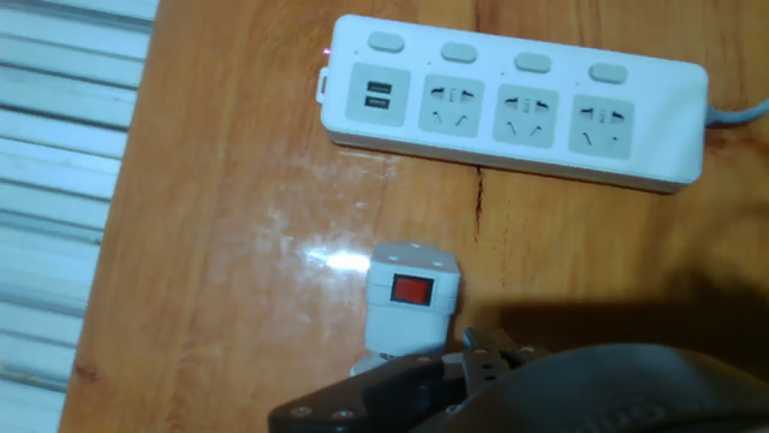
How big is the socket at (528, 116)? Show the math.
Physical size ≈ 3.4 cm
Edge pixels: (495, 112), (555, 120)
Size in pixels = √((555 - 495)² + (120 - 112)²) = 61 px
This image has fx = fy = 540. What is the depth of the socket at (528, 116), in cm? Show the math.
Distance from the camera = focal length × physical size / size in pixels = 540 × 3.4 / 61 = 30.1 cm
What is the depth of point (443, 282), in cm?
24.9
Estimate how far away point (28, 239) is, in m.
0.34
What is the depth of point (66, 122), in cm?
34.4
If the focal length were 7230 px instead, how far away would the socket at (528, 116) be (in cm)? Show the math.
Distance from the camera = focal length × physical size / size in pixels = 7230 × 3.4 / 61 = 403.0 cm
